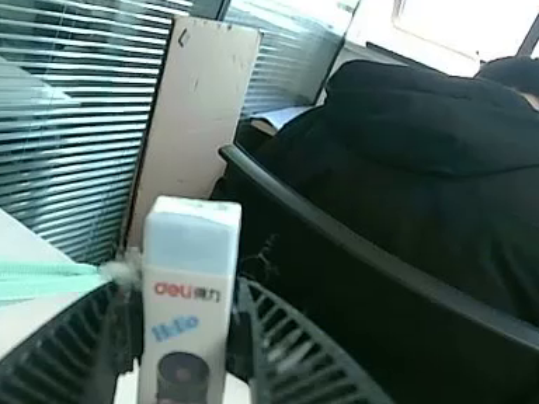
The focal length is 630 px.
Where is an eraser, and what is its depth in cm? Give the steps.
Pixel: (184, 345)
Edge pixels: (142, 356), (224, 363)
Size in pixels = sqrt((224 - 142)**2 + (363 - 356)**2) = 82 px
Real size ~ 1.7 cm
Depth = focal length * real size / size in pixels = 630 * 1.7 / 82 = 13.1 cm
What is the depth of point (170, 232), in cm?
12.4
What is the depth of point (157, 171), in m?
1.38
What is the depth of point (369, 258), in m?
0.66
